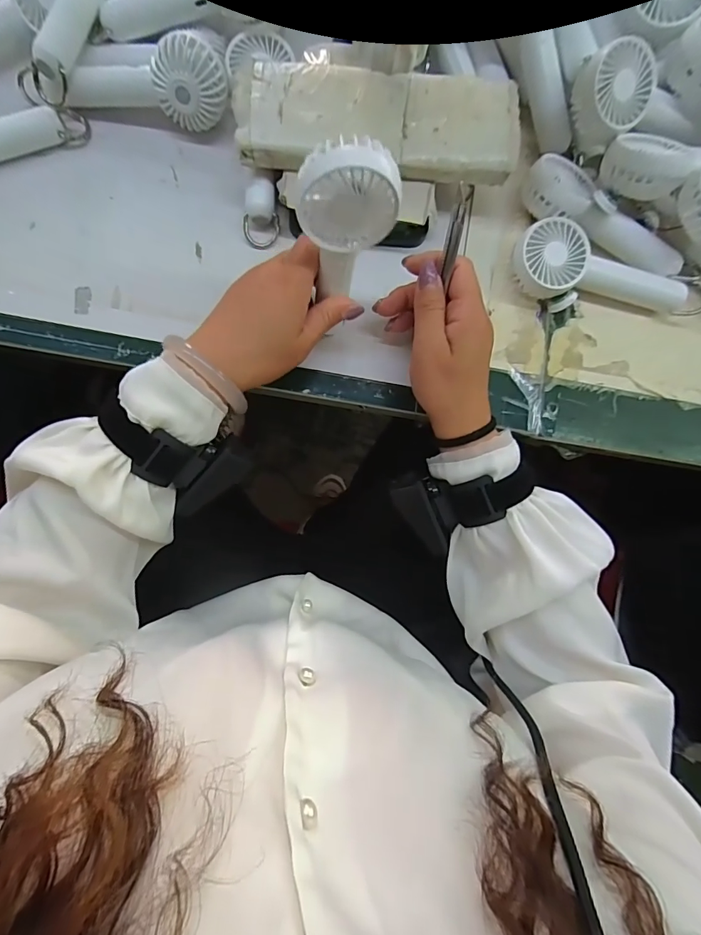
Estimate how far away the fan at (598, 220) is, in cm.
35.3
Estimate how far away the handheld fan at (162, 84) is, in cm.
34.3
